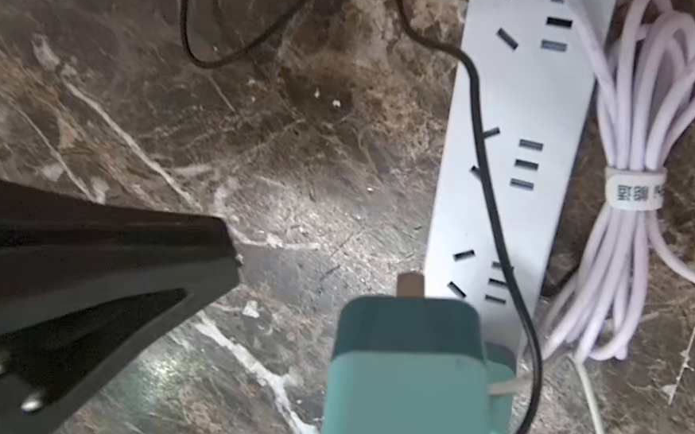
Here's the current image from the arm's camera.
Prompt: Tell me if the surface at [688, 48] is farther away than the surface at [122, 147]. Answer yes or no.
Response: No

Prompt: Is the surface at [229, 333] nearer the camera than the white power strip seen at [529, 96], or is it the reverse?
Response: white power strip seen at [529, 96]

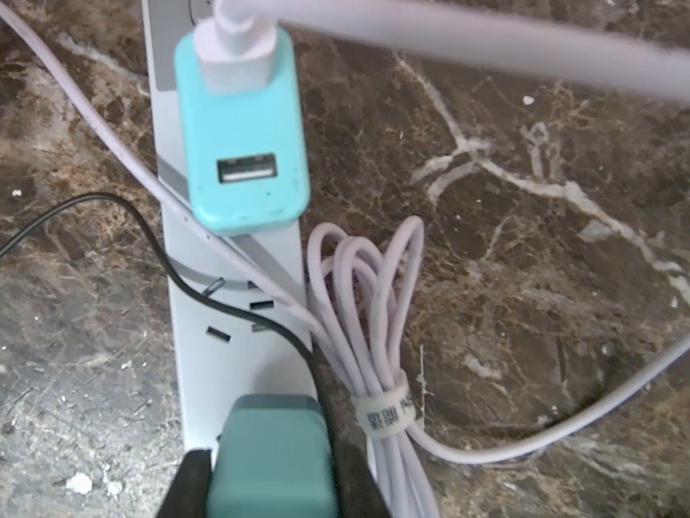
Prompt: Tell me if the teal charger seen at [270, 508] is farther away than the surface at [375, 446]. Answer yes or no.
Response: No

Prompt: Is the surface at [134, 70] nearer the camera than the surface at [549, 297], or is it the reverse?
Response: surface at [134, 70]

